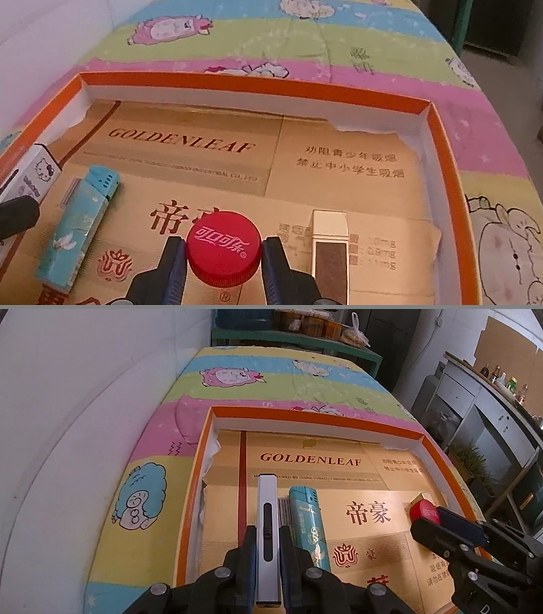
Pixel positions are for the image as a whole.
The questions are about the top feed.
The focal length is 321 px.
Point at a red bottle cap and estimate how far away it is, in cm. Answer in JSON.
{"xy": [224, 253], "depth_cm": 11.7}
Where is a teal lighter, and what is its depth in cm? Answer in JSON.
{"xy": [81, 223], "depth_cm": 16.9}
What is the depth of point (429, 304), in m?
0.130
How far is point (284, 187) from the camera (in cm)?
19.1
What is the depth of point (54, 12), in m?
0.329
